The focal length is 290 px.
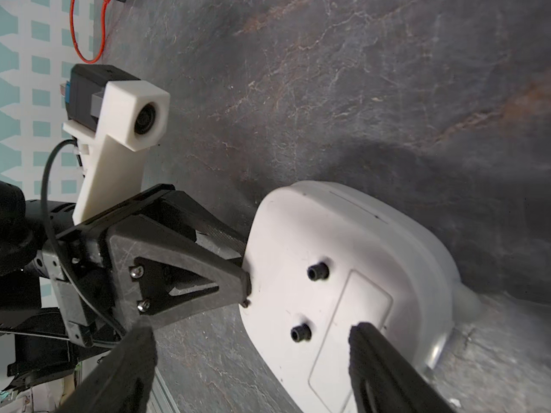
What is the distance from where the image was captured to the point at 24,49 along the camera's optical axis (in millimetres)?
497

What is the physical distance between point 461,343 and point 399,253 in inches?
1.93

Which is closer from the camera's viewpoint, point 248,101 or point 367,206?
point 367,206

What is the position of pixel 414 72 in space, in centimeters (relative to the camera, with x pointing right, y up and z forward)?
(6.1, 5.6, 12.9)

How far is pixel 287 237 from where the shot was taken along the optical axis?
0.454 ft

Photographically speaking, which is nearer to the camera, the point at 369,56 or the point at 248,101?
the point at 369,56

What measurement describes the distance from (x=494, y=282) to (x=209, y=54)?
24.0 cm

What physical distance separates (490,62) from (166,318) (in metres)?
0.184

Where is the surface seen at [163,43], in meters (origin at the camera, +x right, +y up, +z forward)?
(-0.126, 0.171, 0.302)

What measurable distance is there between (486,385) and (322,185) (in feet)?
0.316

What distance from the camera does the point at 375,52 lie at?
0.140 meters

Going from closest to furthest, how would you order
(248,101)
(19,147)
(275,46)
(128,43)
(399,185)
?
(399,185) → (275,46) → (248,101) → (128,43) → (19,147)

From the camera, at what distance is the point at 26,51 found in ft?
1.637

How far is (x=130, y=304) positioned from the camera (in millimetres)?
160

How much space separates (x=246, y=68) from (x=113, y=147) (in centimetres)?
11.0

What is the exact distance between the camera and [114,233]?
15.2cm

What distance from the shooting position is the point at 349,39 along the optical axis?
0.487ft

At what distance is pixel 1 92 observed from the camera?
0.492 meters

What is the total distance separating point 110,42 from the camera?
0.447 meters

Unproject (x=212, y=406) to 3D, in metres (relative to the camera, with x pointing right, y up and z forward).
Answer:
(-0.060, -0.173, 0.276)

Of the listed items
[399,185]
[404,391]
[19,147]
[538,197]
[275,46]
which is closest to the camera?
[404,391]

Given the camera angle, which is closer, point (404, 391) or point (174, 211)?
point (404, 391)

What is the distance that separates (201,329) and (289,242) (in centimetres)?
19.0
